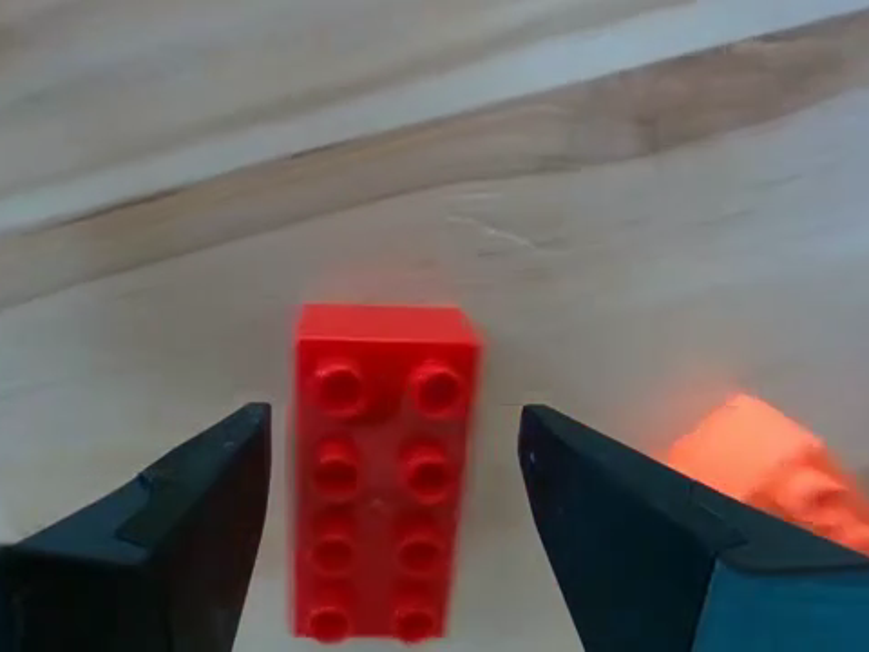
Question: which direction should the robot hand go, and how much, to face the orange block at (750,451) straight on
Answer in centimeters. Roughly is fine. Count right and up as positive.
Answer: 7, -1

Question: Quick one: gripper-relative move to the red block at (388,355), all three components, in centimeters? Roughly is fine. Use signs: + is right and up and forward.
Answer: 0, 2, -1

